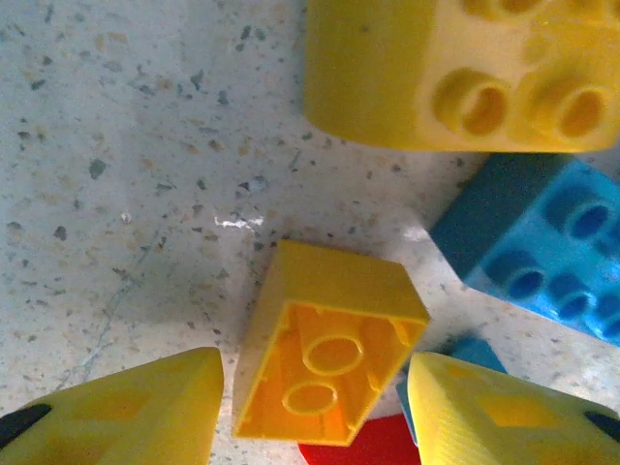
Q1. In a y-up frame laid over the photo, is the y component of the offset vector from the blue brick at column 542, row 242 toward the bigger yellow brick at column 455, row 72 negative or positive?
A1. positive

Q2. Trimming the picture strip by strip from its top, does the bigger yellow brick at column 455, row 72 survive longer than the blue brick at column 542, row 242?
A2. no

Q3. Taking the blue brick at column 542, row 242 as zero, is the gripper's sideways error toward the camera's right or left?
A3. left

